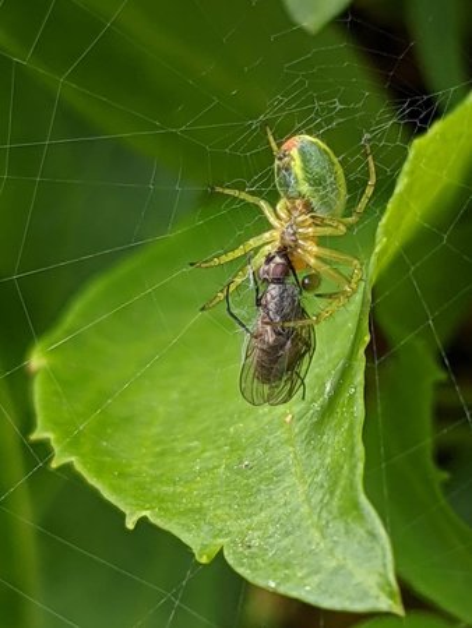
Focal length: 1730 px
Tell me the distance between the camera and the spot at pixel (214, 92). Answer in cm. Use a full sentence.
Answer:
The spot at pixel (214, 92) lies at roughly 7.9 cm from the camera.
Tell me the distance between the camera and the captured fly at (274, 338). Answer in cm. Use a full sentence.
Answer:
The captured fly at (274, 338) lies at roughly 7.3 cm from the camera.
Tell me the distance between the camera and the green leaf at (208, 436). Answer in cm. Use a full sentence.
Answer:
The green leaf at (208, 436) lies at roughly 7.0 cm from the camera.
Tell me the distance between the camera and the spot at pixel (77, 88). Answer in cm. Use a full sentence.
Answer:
The spot at pixel (77, 88) lies at roughly 7.8 cm from the camera.
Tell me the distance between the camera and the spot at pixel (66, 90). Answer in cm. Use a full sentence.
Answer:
The spot at pixel (66, 90) lies at roughly 7.9 cm from the camera.
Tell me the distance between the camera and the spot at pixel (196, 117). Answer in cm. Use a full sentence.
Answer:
The spot at pixel (196, 117) lies at roughly 7.9 cm from the camera.
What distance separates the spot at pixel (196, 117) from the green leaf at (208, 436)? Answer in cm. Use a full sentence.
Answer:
The actual distance between the spot at pixel (196, 117) and the green leaf at (208, 436) is close to 1.7 cm.
